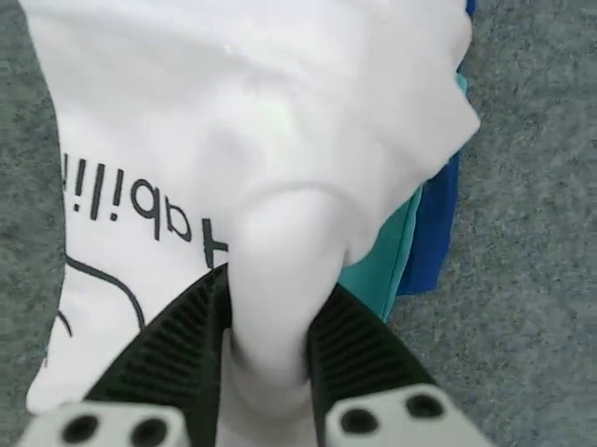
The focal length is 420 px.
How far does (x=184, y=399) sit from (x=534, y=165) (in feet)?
0.838

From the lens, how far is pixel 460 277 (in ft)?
0.848

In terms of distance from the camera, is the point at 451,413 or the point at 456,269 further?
the point at 456,269

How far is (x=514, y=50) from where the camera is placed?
24.7cm

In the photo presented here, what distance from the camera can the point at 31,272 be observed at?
0.189 m

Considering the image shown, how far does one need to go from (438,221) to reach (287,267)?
15.0cm

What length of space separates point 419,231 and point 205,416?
16.7 centimetres

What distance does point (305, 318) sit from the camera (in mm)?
103

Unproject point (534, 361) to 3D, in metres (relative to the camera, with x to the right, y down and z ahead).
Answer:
(0.162, 0.096, 0.285)

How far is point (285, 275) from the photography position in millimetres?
99

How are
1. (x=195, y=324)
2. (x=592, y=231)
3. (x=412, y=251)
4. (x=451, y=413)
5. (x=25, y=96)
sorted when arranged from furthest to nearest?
(x=592, y=231) > (x=412, y=251) > (x=25, y=96) > (x=195, y=324) > (x=451, y=413)

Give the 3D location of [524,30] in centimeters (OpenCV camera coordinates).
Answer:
(13.5, -10.9, 24.7)

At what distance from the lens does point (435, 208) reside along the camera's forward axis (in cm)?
22.3

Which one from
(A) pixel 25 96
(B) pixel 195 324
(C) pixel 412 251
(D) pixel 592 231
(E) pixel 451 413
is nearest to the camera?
(E) pixel 451 413

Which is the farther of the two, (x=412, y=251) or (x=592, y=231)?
(x=592, y=231)

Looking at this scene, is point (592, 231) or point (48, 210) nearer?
point (48, 210)

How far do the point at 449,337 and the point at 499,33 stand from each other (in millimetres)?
181

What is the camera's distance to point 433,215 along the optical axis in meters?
0.224

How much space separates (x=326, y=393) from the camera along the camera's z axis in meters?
0.085

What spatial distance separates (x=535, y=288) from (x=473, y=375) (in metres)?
0.069

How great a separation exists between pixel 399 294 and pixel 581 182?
14.7cm

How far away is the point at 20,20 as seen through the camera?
0.175m

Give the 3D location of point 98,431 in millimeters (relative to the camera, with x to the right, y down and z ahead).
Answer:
(-33, 36, 72)
